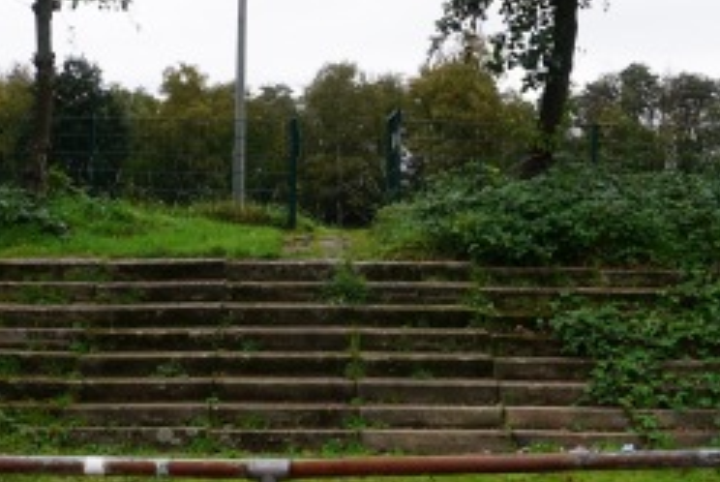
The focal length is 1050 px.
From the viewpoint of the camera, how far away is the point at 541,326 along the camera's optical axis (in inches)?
378

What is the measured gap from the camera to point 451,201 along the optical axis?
37.7ft

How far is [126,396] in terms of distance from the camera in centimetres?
867

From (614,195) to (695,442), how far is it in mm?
3815

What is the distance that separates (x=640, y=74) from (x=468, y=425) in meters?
54.5

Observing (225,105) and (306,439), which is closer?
(306,439)

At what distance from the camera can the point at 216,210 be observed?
15434 millimetres

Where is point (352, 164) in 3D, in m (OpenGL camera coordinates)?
(-0.26, 2.67, -36.89)

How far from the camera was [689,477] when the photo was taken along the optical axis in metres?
7.25

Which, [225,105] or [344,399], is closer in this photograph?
[344,399]

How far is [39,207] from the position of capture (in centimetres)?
1214

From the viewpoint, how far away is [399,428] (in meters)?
8.32

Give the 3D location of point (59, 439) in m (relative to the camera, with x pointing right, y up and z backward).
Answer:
(-2.32, -1.54, -8.04)

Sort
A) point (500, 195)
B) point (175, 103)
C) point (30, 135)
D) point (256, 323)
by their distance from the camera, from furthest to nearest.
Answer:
point (175, 103) → point (30, 135) → point (500, 195) → point (256, 323)

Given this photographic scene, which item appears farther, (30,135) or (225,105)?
(225,105)

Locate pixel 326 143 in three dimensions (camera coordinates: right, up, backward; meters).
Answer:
(-1.43, 4.14, -45.16)

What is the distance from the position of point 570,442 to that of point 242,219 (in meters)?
7.98

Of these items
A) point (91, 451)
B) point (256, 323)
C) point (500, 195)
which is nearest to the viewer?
point (91, 451)

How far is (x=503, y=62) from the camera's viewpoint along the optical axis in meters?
15.2

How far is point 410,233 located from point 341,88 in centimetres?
4155

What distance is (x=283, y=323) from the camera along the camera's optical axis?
9.67m

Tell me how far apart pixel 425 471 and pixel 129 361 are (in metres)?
6.03

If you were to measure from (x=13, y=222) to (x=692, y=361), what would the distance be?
7.41 metres
